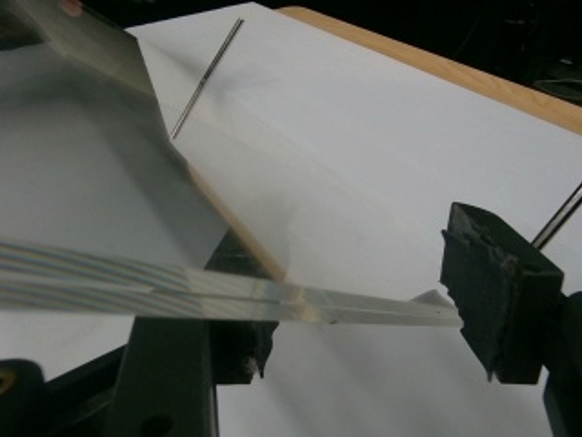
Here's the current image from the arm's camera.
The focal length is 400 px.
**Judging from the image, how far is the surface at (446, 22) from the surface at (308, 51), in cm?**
Approximately 121.7 centimetres

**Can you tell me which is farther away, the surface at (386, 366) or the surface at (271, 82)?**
The surface at (271, 82)

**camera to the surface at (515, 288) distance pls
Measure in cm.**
Approximately 6.9 centimetres

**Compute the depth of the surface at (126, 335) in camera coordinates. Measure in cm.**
Approximately 19.2 centimetres

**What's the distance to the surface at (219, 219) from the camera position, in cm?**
Approximately 24.7 centimetres

